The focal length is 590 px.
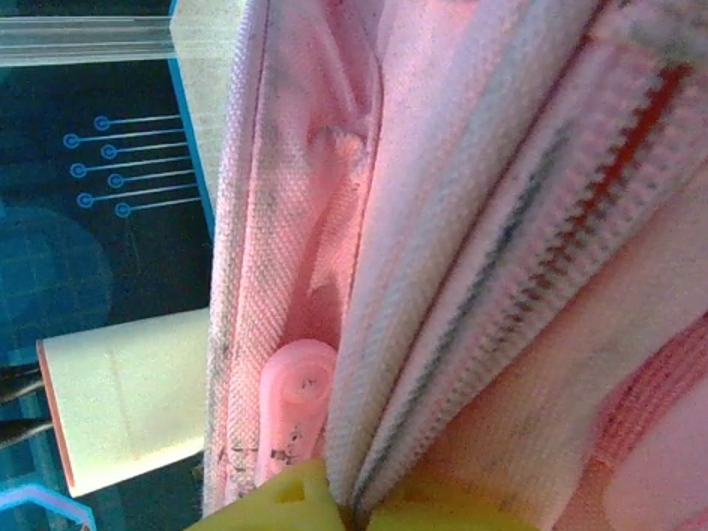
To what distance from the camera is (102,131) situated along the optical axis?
71.2 cm

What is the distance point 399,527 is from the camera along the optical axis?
7.0 cm

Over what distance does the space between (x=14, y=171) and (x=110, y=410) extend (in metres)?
0.354

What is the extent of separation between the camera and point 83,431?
456mm

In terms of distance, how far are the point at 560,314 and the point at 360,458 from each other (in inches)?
1.22

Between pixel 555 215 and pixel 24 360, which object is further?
pixel 24 360

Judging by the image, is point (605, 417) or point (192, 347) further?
point (192, 347)

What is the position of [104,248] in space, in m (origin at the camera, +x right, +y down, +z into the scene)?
(-0.297, -0.020, 0.696)

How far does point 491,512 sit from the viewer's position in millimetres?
74

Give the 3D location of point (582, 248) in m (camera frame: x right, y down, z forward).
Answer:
(0.026, -0.002, 0.066)

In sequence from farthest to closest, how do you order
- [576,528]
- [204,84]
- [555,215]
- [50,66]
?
1. [50,66]
2. [204,84]
3. [576,528]
4. [555,215]

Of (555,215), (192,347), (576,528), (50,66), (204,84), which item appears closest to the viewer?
(555,215)

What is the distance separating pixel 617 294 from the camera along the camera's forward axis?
72mm

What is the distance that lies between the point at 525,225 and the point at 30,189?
0.725m

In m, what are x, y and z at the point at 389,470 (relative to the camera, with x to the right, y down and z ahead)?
(0.004, 0.026, 0.074)

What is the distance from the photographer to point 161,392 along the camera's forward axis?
0.488 meters

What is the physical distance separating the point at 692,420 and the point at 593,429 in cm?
1.2

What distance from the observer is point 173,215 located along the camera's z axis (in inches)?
28.98

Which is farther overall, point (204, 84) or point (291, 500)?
point (204, 84)

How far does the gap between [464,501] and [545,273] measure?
0.032 meters

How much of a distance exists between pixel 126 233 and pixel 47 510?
1.062 feet

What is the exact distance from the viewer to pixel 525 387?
0.076 metres

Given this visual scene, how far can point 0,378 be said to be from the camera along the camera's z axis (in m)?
0.472
